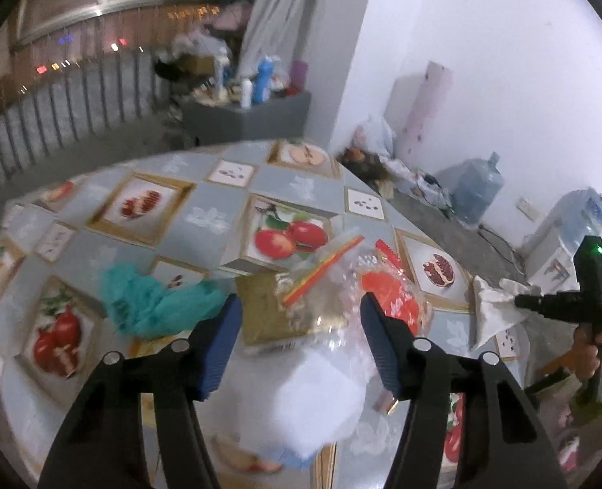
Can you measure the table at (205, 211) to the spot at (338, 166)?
25.3 cm
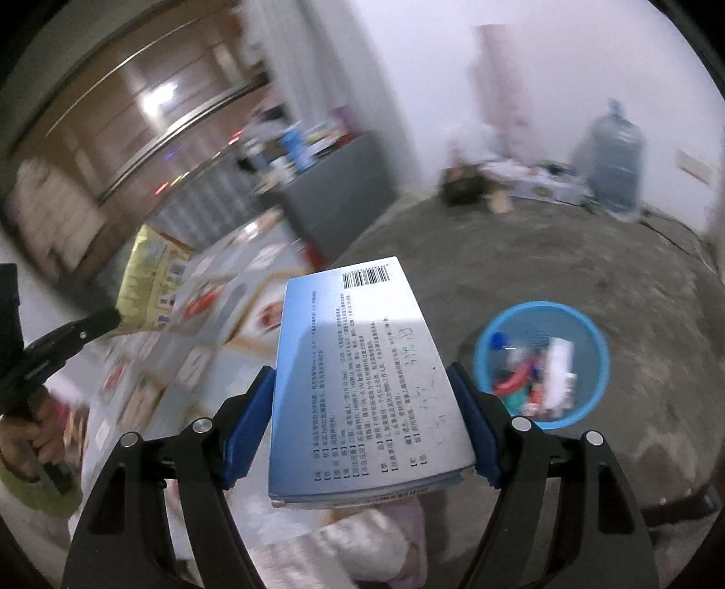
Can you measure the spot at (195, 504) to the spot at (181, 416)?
29.0 cm
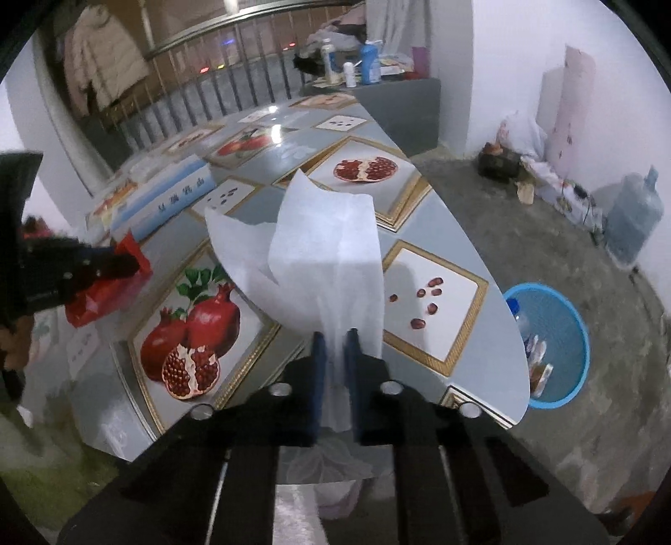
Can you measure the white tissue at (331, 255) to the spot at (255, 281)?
4.5 cm
